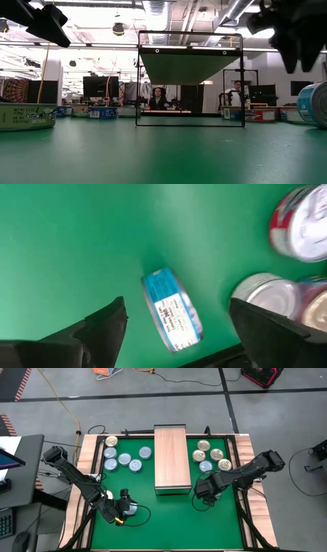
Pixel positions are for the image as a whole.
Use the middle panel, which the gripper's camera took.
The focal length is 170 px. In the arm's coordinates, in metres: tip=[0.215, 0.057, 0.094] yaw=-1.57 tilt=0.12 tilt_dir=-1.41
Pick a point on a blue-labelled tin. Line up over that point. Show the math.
Blue-labelled tin: at (171, 317)
Going straight down, the gripper lands at: (171, 281)
Gap right in the picture: about -0.003 m
Gap up in the picture: about -0.025 m
Picture right, in the arm's axes = (cos(yaw), sin(yaw)) = (cos(-1.57), sin(-1.57)) = (0.001, -1.000)
Picture up, in the arm's axes = (-sin(yaw), cos(yaw)) = (1.000, 0.001)
Move = gap right * picture right + gap up * picture up = -0.003 * (0.001, -1.000) + (-0.025) * (1.000, 0.001) = (-0.025, 0.003) m
Target = tip + move = (0.215, 0.057) + (-0.025, 0.003) = (0.190, 0.060) m
Distance to move = sqrt((-0.025)^2 + 0.003^2) = 0.025 m
Lined up before the move (within 0.02 m)? 0.025 >= 0.02, so no
